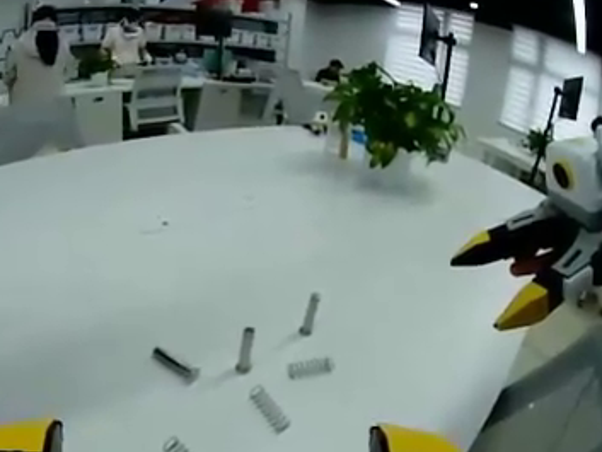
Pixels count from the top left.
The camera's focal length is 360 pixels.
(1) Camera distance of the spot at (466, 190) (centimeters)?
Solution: Roughly 124.0 cm from the viewpoint.
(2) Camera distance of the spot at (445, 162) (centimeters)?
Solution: Roughly 157.9 cm from the viewpoint.
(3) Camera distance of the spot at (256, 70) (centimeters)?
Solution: Roughly 575.6 cm from the viewpoint.
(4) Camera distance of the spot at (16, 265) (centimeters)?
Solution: Roughly 42.6 cm from the viewpoint.
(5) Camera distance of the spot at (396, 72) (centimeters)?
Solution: Roughly 577.3 cm from the viewpoint.
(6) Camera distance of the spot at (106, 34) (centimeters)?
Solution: Roughly 360.1 cm from the viewpoint.
